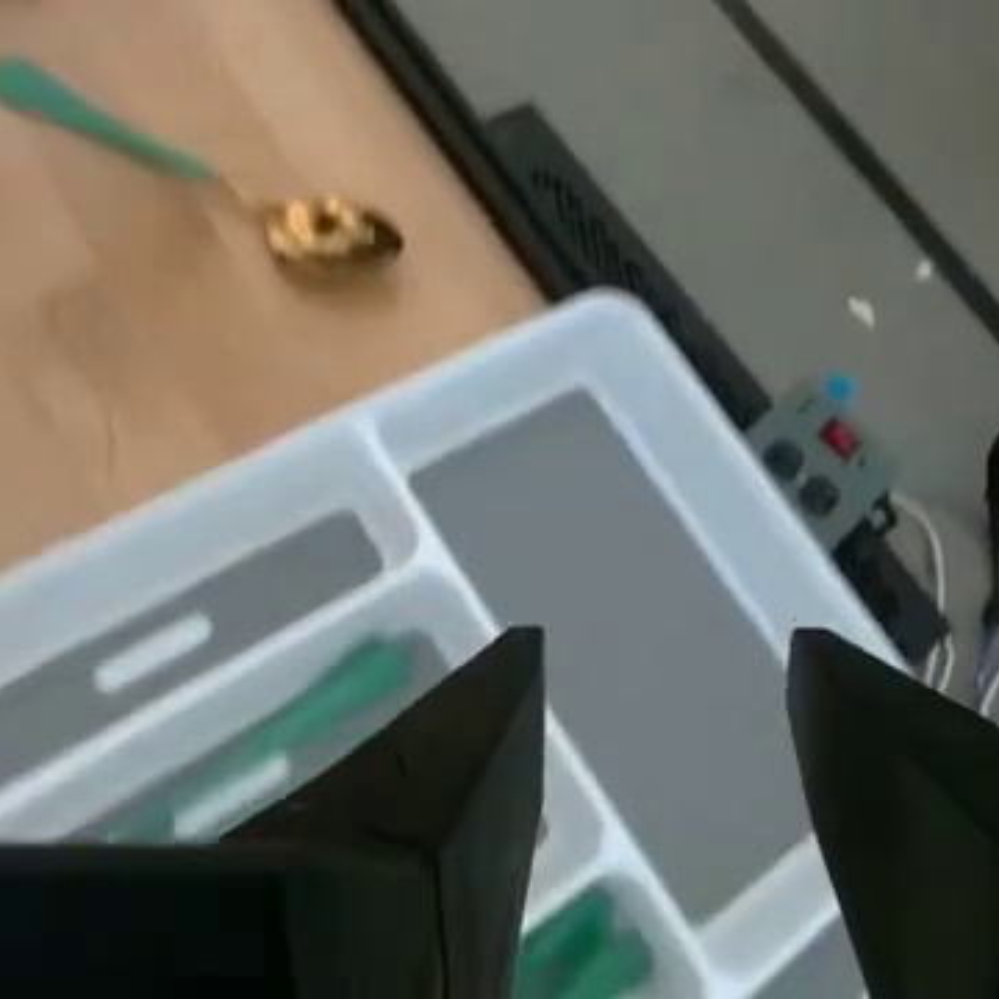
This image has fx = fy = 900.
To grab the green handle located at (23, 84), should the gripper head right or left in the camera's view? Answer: Left
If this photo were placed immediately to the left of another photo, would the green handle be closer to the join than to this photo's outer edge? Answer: No
